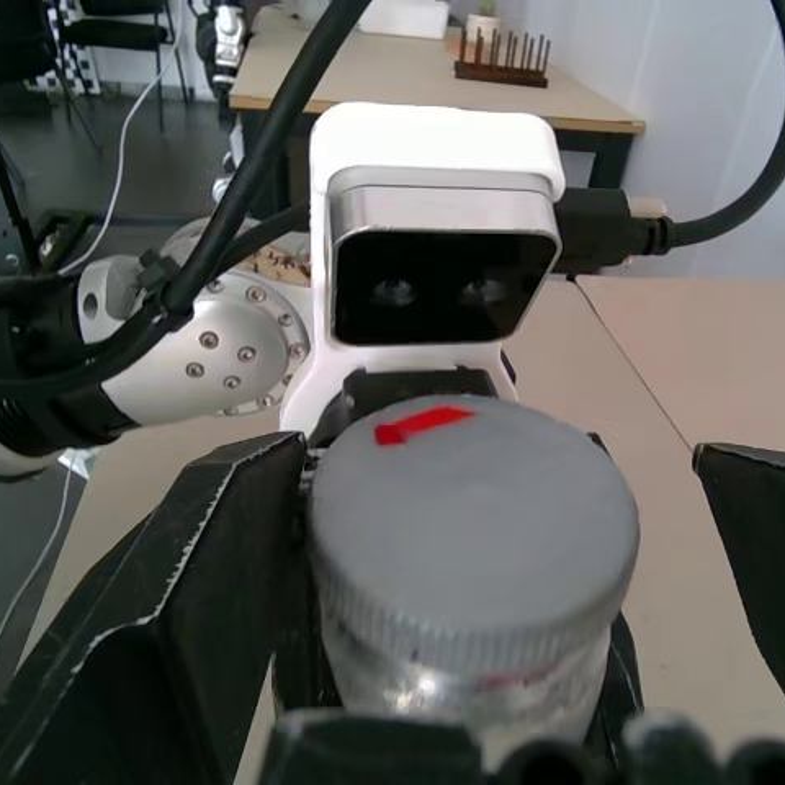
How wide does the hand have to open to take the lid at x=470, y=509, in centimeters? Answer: 4.3 cm
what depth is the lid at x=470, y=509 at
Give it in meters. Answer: 0.086 m
